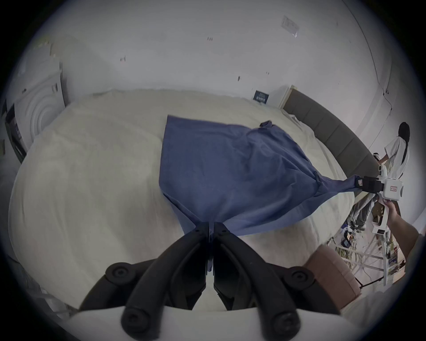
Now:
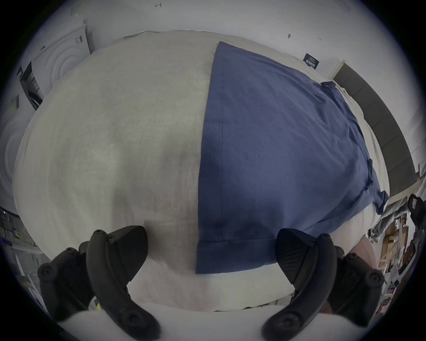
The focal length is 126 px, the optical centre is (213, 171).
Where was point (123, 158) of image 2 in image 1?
[122, 239]
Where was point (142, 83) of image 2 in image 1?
[117, 182]
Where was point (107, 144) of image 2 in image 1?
[110, 231]
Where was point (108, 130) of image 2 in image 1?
[107, 221]
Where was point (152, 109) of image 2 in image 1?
[129, 208]
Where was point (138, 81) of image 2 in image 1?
[114, 179]
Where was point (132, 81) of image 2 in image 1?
[110, 178]
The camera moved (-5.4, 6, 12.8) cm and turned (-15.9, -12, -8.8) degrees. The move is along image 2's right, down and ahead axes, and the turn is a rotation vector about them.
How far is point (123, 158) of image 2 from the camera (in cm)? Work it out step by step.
In image 1: (122, 239)
Lens distortion: too large to triangulate
Depth ≈ 10.1 cm
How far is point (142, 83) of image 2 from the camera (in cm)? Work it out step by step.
In image 1: (117, 182)
Lens distortion: too large to triangulate
Depth ≈ 14.4 cm
